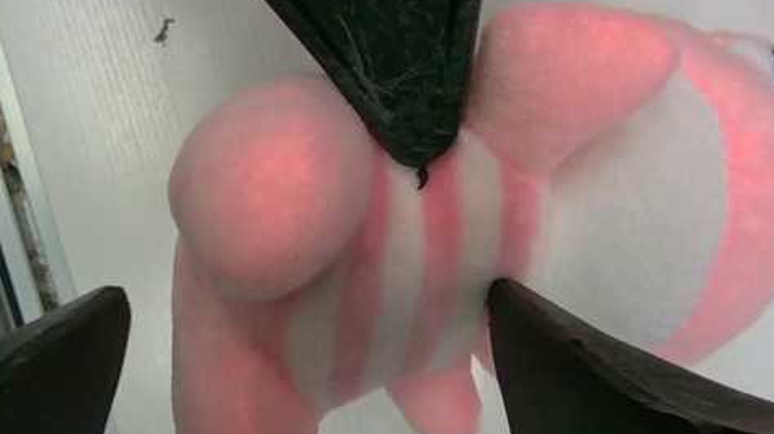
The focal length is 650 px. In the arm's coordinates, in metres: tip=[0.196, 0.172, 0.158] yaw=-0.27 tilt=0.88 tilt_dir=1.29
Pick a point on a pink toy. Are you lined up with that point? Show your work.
Pink toy: at (618, 177)
Spot straight below the gripper: (307, 298)
Offset right in the image ~ 0.071 m
Offset up in the image ~ 0.027 m
Image right, in the arm's axes = (cos(yaw), sin(yaw)) = (cos(-0.27), sin(-0.27)) = (0.964, -0.267)
Image up, in the arm's axes = (-sin(yaw), cos(yaw)) = (0.267, 0.964)
Move = offset right * image right + offset up * image up = 0.071 * (0.964, -0.267) + 0.027 * (0.267, 0.964) = (0.076, 0.007) m
New position = tip + move = (0.196, 0.172) + (0.076, 0.007) = (0.272, 0.179) m
Distance to move = sqrt(0.076**2 + 0.007**2) = 0.076 m
Lined up (within 0.02 m)? 0.076 >= 0.02, so no
